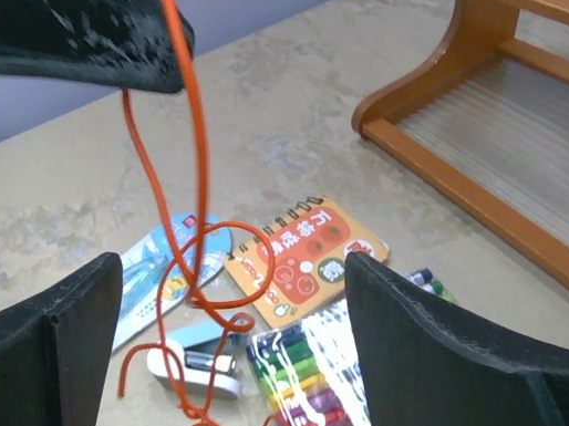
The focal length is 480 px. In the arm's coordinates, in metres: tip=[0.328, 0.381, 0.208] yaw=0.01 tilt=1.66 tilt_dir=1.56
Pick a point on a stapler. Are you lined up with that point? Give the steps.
Stapler: pixel (190, 341)
Where the gripper would land if it went straight down: (231, 260)
Offset right in the picture ≈ -0.069 m
Offset up in the picture ≈ 0.071 m (measured in the arm's xy plane; from this camera angle, the point appears below the landing spot)
Picture right, in the arm's axes = (cos(yaw), sin(yaw)) = (cos(0.01), sin(0.01)) = (1.000, 0.010)
Picture up, in the arm's axes = (-sin(yaw), cos(yaw)) = (-0.010, 1.000)
Move = offset right * picture right + offset up * picture up = -0.069 * (1.000, 0.010) + 0.071 * (-0.010, 1.000) = (-0.070, 0.070) m
Goal = tip + move = (0.328, 0.381) + (-0.070, 0.070) = (0.258, 0.451) m
Distance to move = sqrt((-0.070)^2 + 0.070^2) = 0.099 m
Lined up (within 0.02 m)? 0.099 >= 0.02, so no
